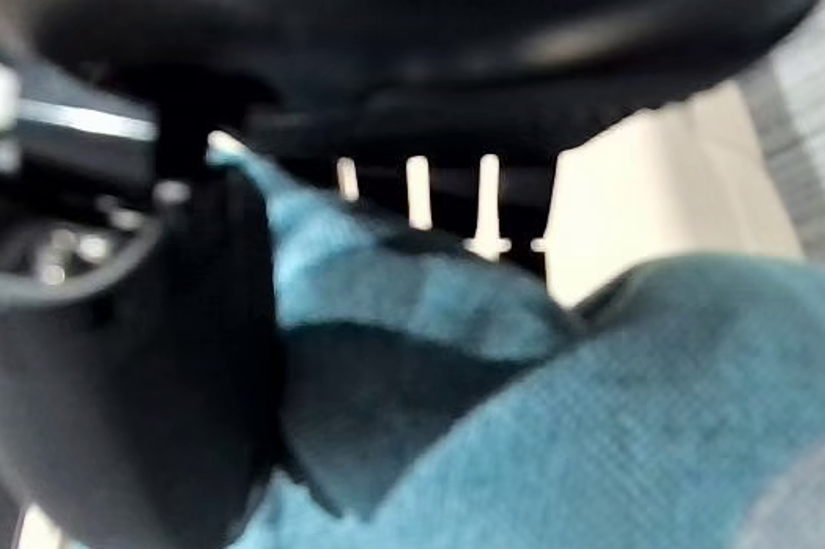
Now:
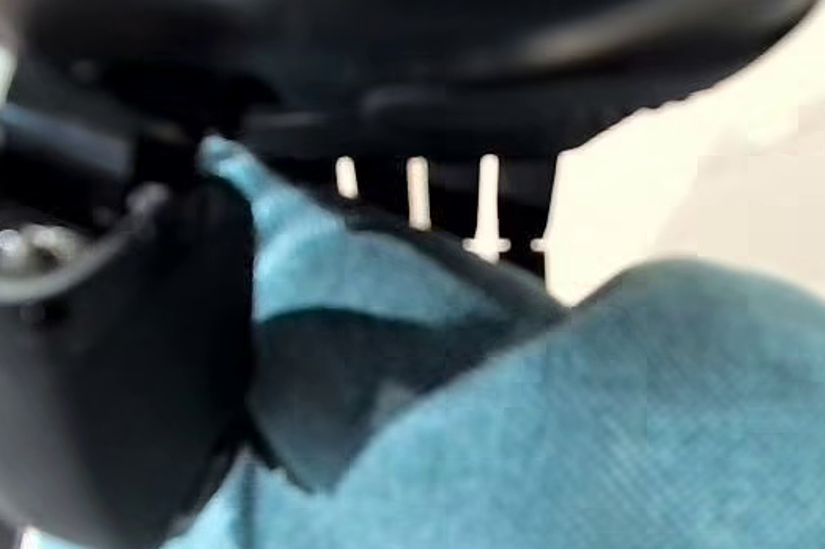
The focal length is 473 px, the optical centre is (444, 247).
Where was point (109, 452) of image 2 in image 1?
on the gripper
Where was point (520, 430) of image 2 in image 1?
moved
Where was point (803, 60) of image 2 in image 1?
hidden
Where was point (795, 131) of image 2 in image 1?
hidden
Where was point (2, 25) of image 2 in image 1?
on the gripper
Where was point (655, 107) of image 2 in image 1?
on the gripper
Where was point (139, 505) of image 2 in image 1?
on the gripper
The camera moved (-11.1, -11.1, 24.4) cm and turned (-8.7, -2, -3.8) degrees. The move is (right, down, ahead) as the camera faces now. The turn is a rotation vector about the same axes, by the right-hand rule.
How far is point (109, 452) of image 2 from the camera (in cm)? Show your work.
Match in image 1: it moves with the camera, so can't triangulate
Depth ≈ 6.5 cm
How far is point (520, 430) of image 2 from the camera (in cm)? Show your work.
Match in image 1: it moved, so can't triangulate
Depth ≈ 7.4 cm
